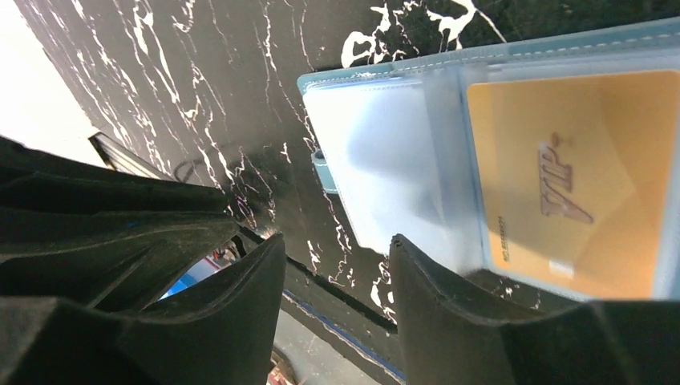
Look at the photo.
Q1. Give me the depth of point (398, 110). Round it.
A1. 14cm

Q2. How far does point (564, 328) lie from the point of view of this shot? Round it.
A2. 4cm

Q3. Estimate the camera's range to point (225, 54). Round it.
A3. 21cm

